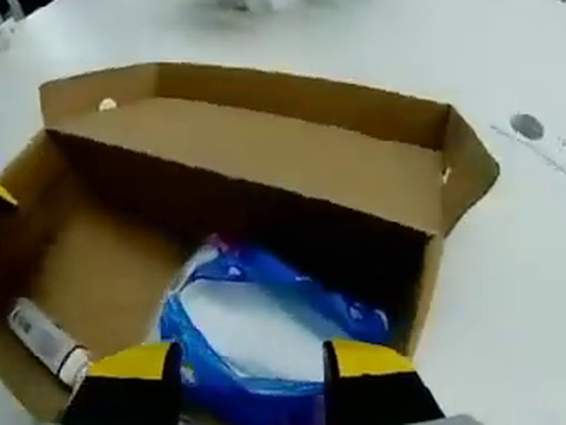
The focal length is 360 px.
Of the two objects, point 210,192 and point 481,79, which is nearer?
point 210,192

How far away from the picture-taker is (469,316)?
0.671 feet

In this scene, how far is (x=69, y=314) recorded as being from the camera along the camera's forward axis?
9.01 inches

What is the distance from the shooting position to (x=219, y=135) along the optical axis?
240 millimetres

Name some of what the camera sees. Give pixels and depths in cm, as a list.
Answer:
- shoe box (266, 170): 18.7 cm
- blue soft pack (257, 338): 16.1 cm

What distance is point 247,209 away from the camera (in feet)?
0.625

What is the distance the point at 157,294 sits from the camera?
0.236 meters

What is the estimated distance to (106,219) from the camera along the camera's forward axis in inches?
11.17

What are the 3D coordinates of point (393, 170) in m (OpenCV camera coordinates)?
(0.069, -0.025, 0.210)

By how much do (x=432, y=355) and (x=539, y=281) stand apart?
0.337 ft

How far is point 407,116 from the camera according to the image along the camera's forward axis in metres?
0.266

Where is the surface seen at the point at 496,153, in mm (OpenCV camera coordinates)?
(198, -50, 281)

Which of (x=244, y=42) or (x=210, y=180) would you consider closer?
(x=210, y=180)

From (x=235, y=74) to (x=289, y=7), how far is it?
0.298 m

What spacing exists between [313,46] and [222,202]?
0.315 metres

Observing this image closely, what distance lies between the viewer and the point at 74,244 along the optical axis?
0.887 ft

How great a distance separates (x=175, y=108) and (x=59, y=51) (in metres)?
0.538

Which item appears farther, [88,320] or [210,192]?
[88,320]
